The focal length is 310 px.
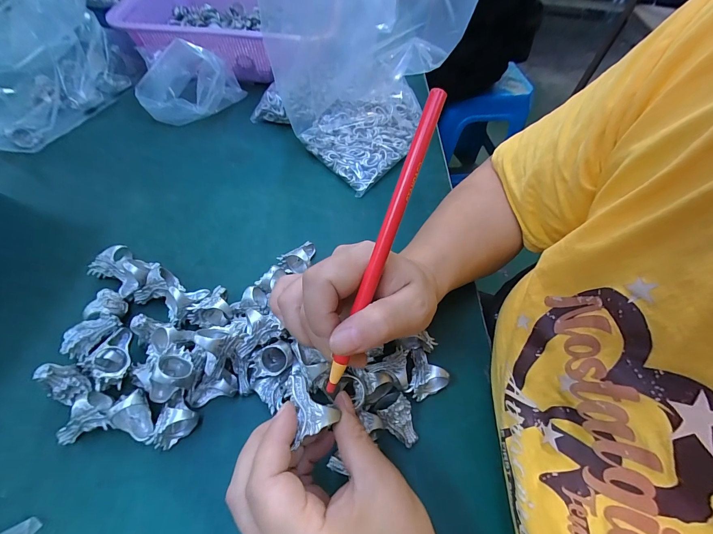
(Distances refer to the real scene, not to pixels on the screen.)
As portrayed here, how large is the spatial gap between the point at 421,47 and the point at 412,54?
1.0 centimetres

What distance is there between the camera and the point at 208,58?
1.274 feet

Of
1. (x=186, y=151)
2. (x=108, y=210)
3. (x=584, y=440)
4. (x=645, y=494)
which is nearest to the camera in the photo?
(x=645, y=494)

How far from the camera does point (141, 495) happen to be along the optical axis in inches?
8.57

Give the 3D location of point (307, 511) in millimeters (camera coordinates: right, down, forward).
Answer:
(-22, 109, 140)

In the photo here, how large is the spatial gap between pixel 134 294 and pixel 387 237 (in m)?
0.25

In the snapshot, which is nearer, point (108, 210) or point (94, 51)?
point (108, 210)

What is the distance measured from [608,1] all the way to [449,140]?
155.1 cm

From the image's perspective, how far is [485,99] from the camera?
0.89m

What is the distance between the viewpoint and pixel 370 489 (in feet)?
0.52

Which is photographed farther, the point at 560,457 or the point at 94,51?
the point at 94,51

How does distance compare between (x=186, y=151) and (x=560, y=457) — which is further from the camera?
(x=186, y=151)

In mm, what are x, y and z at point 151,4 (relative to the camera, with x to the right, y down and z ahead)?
(-343, -440, 526)

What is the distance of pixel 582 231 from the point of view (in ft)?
0.60

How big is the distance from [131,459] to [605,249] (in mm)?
338

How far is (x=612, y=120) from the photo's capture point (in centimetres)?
18.2

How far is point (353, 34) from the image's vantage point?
318 millimetres

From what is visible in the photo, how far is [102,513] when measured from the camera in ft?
0.70

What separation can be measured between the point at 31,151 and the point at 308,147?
1.125ft

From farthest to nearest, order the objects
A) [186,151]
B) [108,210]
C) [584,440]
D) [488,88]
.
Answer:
[488,88] → [186,151] → [108,210] → [584,440]

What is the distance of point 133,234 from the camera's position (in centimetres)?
33.6

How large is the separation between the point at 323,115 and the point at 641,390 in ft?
1.34

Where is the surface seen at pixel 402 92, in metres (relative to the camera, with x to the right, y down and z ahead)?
(0.060, -0.226, 0.407)
